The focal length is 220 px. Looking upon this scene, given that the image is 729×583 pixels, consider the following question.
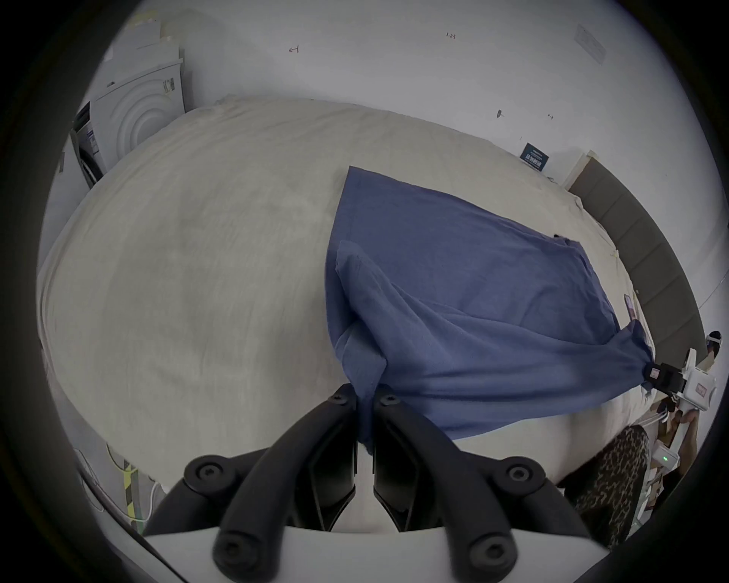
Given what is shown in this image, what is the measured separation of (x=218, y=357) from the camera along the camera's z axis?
5.75 inches

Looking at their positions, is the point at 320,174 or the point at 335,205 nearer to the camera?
the point at 335,205

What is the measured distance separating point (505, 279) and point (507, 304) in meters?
0.040

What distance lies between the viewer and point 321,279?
7.92 inches

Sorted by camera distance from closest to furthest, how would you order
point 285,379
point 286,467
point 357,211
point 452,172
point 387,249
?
point 286,467
point 285,379
point 387,249
point 357,211
point 452,172

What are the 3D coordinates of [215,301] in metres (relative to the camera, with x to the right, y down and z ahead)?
(-0.139, 0.009, 0.169)

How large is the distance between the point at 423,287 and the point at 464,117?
3.436 feet

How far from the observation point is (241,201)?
239 millimetres

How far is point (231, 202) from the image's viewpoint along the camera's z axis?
0.237 metres

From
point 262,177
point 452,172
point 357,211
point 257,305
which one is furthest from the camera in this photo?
point 452,172

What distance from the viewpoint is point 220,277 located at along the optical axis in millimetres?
182

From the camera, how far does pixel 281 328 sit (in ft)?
0.560

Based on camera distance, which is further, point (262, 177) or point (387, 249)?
point (262, 177)

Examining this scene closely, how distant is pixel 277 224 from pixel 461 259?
0.726 ft

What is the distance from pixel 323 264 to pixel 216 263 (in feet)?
0.377

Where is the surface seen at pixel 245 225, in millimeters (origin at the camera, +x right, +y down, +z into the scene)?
(-141, -78, 220)

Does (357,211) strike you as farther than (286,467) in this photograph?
Yes

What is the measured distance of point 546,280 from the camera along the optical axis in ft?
0.851

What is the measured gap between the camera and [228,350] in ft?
0.495

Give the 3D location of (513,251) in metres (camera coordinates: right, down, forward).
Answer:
(0.226, -0.061, 0.273)

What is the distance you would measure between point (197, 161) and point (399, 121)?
2.049 feet

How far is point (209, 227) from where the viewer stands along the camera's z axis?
210mm
